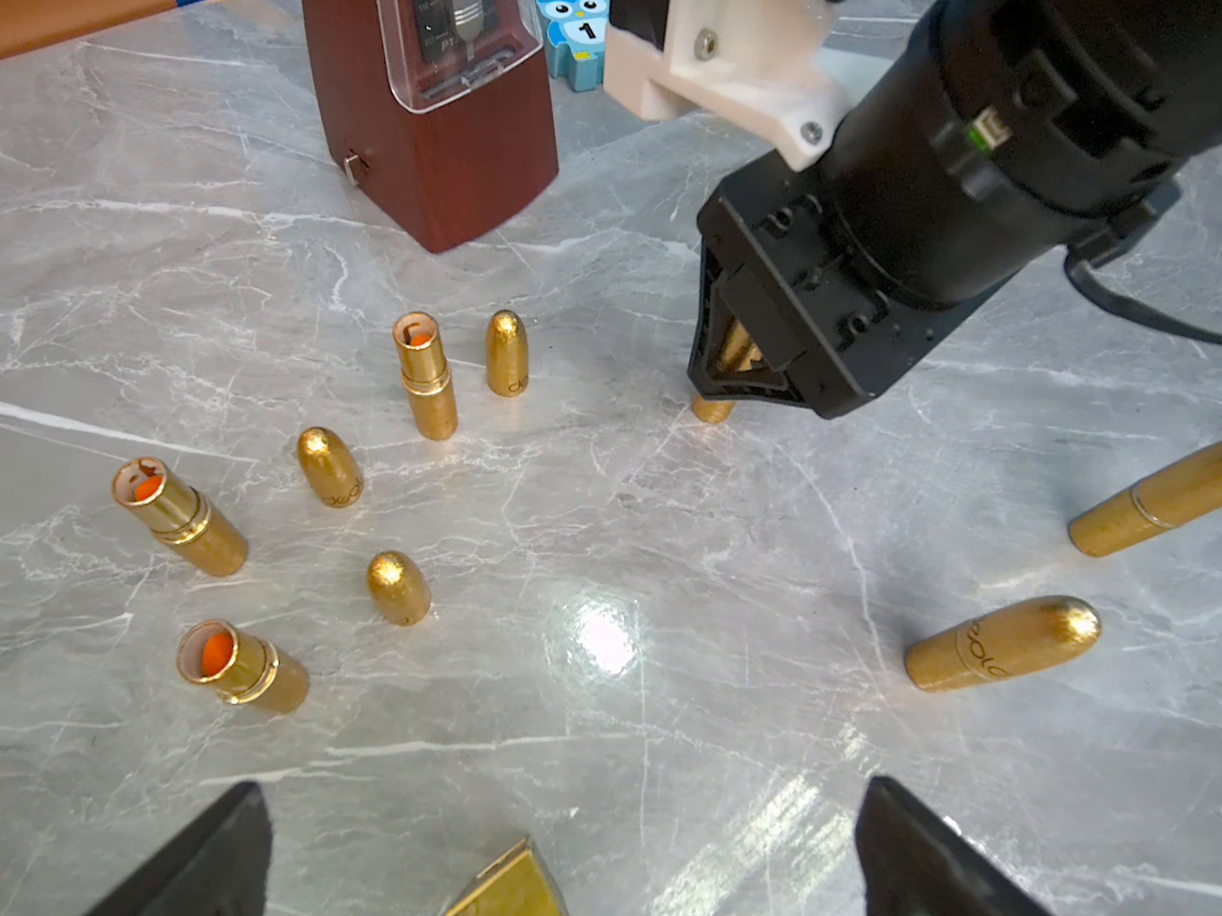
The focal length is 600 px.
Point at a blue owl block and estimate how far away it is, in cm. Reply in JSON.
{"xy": [571, 14], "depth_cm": 38.2}
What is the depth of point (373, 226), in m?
0.318
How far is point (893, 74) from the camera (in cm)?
14.4
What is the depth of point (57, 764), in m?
0.203
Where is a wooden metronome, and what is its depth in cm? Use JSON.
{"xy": [422, 25], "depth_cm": 24.7}
